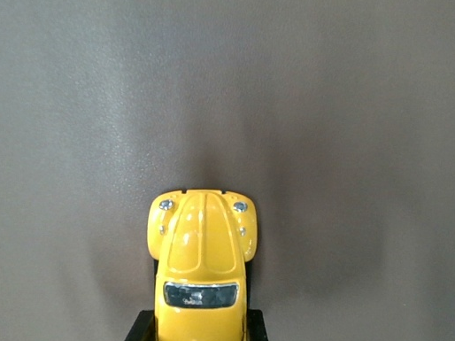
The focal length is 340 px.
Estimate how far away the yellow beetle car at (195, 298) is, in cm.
13.5
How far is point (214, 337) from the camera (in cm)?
13.1
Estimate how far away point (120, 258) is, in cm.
15.6
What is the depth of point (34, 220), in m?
0.15
